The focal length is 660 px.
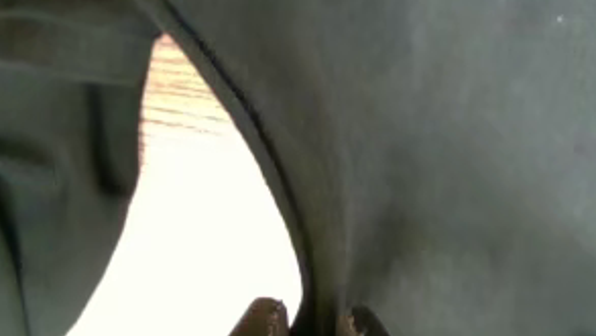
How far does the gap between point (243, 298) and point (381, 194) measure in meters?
0.075

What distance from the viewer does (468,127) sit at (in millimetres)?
233

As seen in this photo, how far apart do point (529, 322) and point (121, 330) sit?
0.532ft

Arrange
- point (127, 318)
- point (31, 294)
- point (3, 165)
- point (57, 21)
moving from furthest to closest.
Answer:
point (127, 318), point (31, 294), point (3, 165), point (57, 21)

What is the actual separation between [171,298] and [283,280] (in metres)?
0.044

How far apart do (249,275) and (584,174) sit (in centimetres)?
13.4

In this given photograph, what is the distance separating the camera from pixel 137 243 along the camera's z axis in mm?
254

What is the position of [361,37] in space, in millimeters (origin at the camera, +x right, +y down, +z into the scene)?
(20, -42, 212)

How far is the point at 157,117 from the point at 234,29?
55mm

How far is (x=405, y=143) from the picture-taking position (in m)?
0.231

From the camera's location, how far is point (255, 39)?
19.6 cm

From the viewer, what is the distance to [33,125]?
220mm

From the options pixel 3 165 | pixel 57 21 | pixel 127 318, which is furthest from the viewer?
pixel 127 318

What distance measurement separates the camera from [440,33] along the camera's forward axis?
21.5 centimetres

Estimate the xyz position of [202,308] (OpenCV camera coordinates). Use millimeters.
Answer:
(-38, 55, 270)

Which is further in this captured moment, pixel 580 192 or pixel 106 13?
pixel 580 192

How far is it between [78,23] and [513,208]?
167 mm

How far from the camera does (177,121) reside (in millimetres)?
233

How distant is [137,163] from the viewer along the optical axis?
23.8 cm

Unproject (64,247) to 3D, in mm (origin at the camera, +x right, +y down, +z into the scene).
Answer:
(-83, 28, 240)

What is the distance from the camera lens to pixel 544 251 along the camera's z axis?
0.844ft

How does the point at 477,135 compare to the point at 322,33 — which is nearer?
the point at 322,33

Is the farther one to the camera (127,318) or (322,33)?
(127,318)
